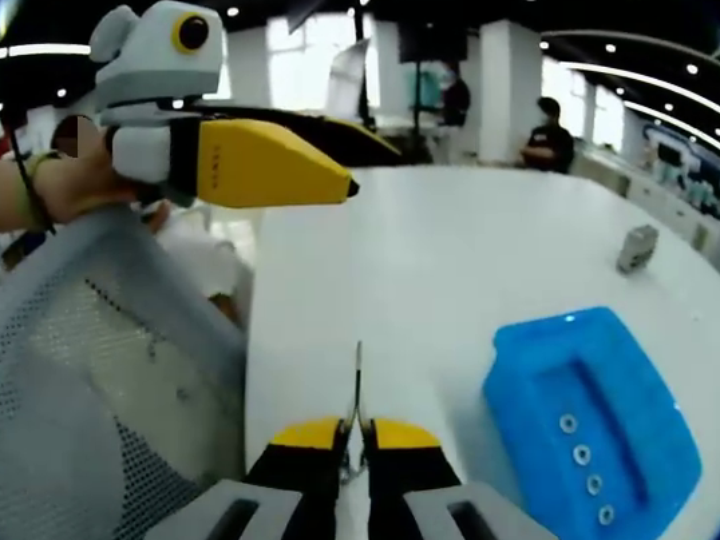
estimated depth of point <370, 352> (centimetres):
21.0
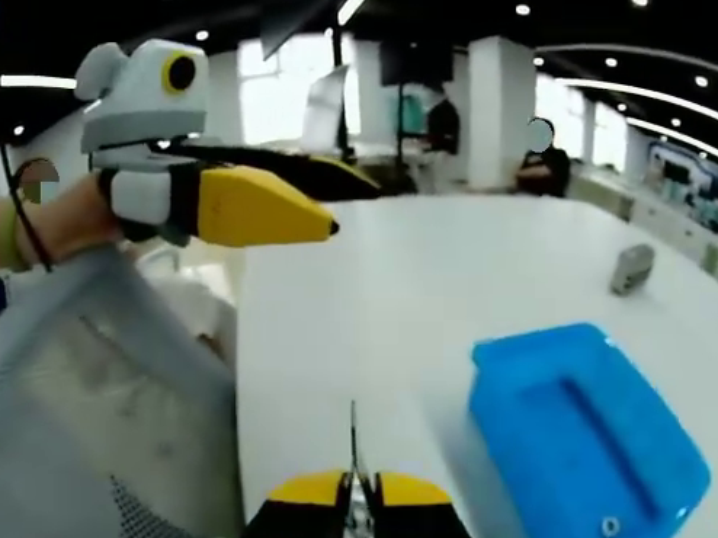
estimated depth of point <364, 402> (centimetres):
20.8
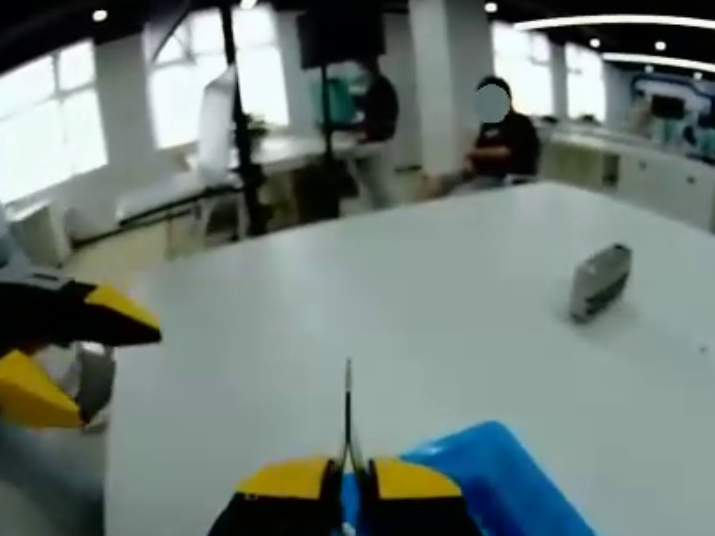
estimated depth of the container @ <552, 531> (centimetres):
14.3
